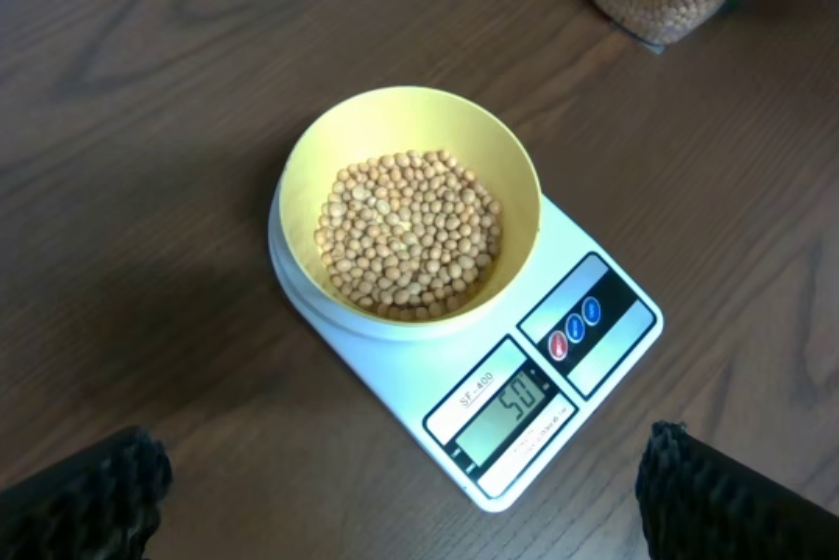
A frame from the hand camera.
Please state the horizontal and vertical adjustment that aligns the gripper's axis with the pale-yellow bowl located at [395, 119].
The gripper should go 7 millimeters to the left and 32 millimeters up.
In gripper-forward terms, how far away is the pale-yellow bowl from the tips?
The pale-yellow bowl is 206 millimeters ahead.
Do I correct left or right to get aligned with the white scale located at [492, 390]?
Looks like right.
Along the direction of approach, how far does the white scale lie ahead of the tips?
Around 147 millimeters forward.
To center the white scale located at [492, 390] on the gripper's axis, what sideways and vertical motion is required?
To center the white scale located at [492, 390] on the tool axis, the gripper moves 45 millimeters to the right and 98 millimeters down.
